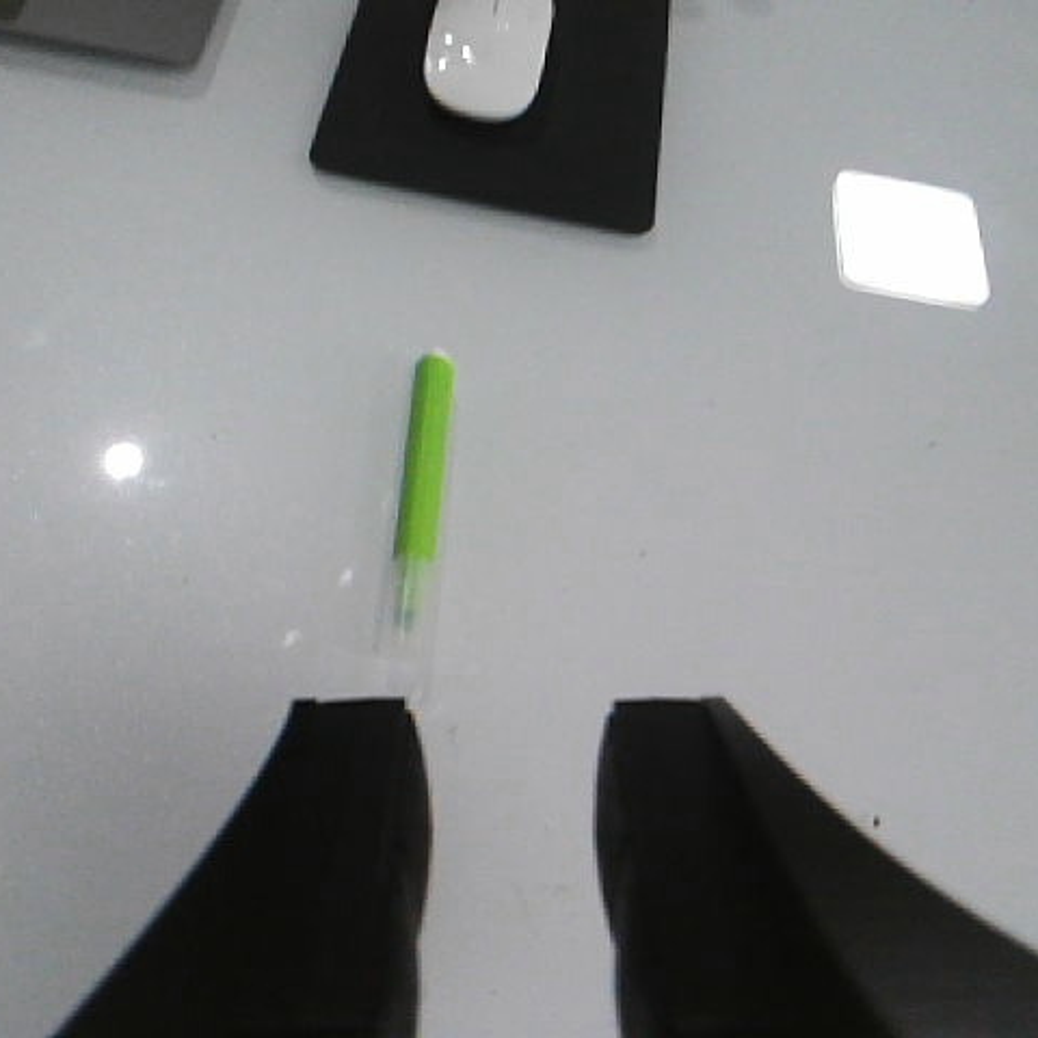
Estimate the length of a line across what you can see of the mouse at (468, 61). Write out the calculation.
Physical span ≈ 5.7 cm
Opposite edges: (424, 61), (543, 61)
Apparent span = 543 - 424 = 119 px
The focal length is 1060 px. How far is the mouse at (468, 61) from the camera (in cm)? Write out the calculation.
Distance from the camera = focal length × physical span / apparent span = 1060 × 5.7 / 119 = 50.8 cm
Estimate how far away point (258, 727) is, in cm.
35.6
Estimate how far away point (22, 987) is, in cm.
31.0
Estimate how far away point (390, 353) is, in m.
0.44
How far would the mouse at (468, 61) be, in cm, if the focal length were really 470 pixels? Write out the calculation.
Distance from the camera = focal length × physical span / apparent span = 470 × 5.7 / 119 = 22.5 cm
